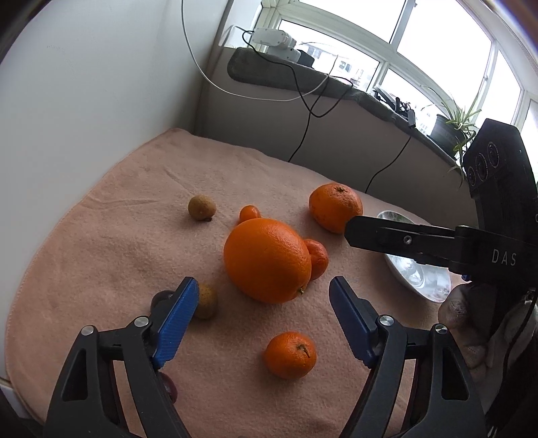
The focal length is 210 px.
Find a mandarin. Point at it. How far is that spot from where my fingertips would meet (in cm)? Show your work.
Where the fingertips would meet: at (265, 278), depth ≈ 13.1 cm
Mandarin: at (317, 258), depth ≈ 18.8 cm
Ahead = object depth − fingertip depth = 18.8 − 13.1 = 5.7 cm
Right of the fingertips ≈ 4.9 cm
Down from the fingertips ≈ -0.3 cm
Distance = √(ahead² + right² + down²) = √(5.7² + 4.9² + (-0.3)²) = 7.5 cm
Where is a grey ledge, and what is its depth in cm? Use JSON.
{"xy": [302, 77], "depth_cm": 37.9}
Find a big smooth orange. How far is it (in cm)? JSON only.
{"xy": [267, 259], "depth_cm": 13.9}
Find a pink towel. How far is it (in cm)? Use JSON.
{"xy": [118, 236], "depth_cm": 16.3}
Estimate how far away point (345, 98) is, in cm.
39.1
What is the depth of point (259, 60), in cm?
35.9
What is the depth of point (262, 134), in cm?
47.9
